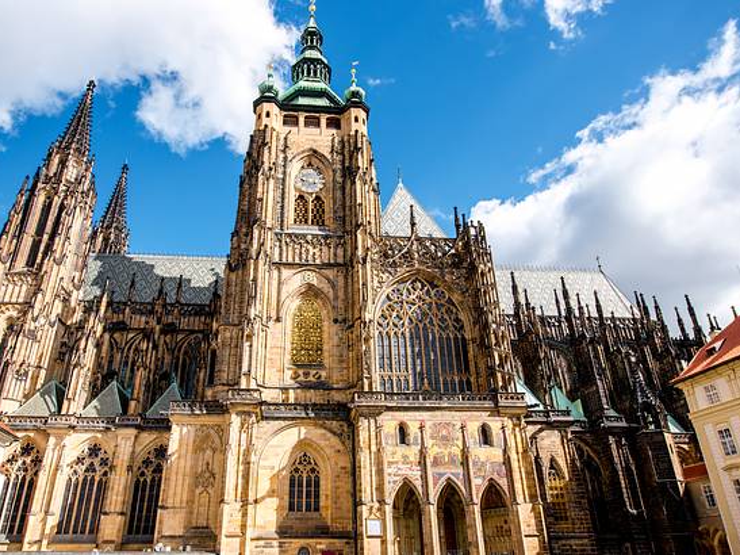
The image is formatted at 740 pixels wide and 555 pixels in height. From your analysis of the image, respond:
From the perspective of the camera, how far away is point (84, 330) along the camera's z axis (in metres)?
34.9

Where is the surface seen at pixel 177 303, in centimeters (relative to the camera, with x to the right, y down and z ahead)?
(-1428, 195, 3970)

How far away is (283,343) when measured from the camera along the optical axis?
30.6 metres

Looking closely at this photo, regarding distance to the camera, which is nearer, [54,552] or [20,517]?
[54,552]

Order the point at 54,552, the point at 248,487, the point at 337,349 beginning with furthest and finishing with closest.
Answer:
1. the point at 337,349
2. the point at 248,487
3. the point at 54,552

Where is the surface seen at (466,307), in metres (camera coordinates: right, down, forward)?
(5.52, 1.76, 32.09)

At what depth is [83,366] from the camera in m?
33.5

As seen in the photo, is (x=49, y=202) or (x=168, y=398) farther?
(x=49, y=202)

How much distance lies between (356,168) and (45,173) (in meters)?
26.9

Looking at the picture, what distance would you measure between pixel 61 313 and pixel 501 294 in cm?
3503

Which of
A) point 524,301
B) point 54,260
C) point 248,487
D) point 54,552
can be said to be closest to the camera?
point 54,552

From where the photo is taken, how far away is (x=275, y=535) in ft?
83.2

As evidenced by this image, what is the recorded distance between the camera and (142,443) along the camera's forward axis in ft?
101

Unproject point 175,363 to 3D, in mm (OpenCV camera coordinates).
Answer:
(-14042, 6184, 38496)

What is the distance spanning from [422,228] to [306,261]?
31.2 feet

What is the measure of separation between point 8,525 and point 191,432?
12404 millimetres

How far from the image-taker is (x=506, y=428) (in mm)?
27508

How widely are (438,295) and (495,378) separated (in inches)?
238

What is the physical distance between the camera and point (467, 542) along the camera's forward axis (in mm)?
26714

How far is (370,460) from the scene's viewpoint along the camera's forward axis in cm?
2601

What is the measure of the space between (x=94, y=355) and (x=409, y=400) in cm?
2273

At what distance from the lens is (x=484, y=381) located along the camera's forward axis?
1178 inches

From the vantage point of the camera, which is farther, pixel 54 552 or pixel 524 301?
pixel 524 301
